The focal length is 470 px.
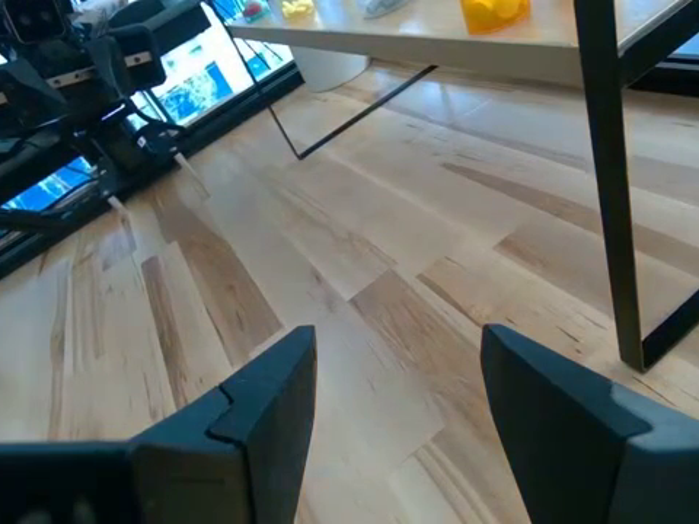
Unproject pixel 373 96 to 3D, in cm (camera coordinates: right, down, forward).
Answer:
(2.9, -19.7, 56.2)

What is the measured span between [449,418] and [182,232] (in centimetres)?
37.6

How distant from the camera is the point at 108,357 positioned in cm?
39.1

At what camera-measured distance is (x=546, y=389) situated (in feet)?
0.25

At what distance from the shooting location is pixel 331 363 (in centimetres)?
28.6

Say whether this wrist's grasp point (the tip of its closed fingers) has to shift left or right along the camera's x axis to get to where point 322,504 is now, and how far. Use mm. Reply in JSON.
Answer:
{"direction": "left", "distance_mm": 26}

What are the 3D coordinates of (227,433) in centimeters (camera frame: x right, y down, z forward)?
(-1.6, 2.2, 6.1)

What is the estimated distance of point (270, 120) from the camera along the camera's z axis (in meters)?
0.66

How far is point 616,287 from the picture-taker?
0.17m

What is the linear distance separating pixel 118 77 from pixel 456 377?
0.43 meters

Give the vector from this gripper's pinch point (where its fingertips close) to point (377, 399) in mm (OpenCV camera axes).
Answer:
(2, 55, 145)

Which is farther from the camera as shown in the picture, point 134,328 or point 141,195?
point 141,195

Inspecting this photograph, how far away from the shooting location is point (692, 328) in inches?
8.30

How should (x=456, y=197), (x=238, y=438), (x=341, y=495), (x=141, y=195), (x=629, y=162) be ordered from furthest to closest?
(x=141, y=195)
(x=456, y=197)
(x=629, y=162)
(x=341, y=495)
(x=238, y=438)

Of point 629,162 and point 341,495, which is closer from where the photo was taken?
point 341,495

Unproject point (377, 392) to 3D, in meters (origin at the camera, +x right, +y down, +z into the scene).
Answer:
(0.016, 0.071, 0.257)

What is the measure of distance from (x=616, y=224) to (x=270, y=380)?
0.13m

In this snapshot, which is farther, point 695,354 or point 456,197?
point 456,197

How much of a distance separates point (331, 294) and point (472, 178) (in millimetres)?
142

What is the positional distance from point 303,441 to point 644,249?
23.8 centimetres

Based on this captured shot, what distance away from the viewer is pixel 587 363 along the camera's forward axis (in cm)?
21.9

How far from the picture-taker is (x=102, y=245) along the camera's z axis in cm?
58.1

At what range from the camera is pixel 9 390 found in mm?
420

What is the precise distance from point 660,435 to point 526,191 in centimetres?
29.0

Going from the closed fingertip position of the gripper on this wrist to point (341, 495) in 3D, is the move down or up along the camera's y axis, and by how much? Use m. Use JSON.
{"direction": "down", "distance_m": 0.092}

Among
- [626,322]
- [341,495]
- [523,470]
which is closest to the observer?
[523,470]

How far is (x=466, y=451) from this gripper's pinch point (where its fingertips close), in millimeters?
131
